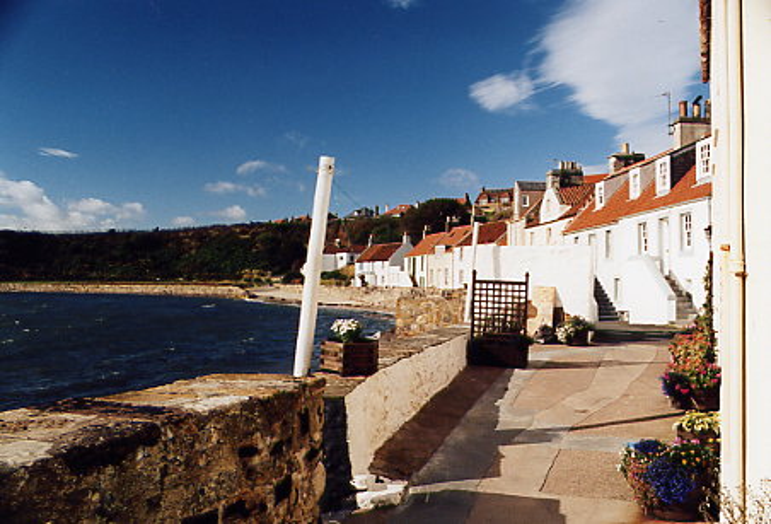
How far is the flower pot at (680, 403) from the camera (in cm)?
761.9
